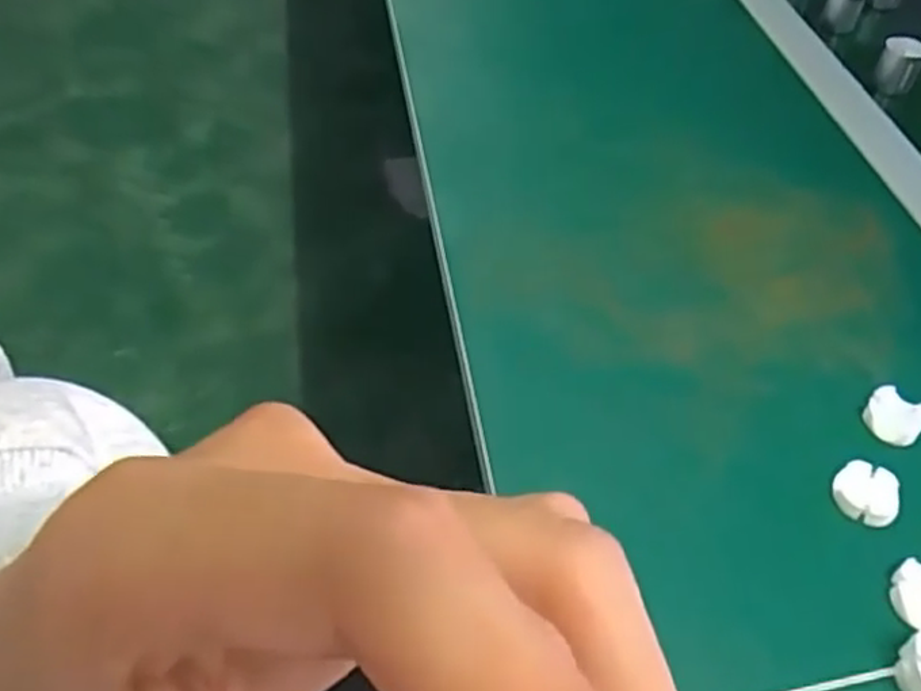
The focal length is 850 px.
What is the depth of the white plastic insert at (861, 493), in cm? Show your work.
Edge pixels: (831, 493), (899, 493)
Physical size ≈ 3.0 cm
Size in pixels = 899 - 831 = 68 px
Distance = focal length × physical size / size in pixels = 850 × 3.0 / 68 = 37.5 cm
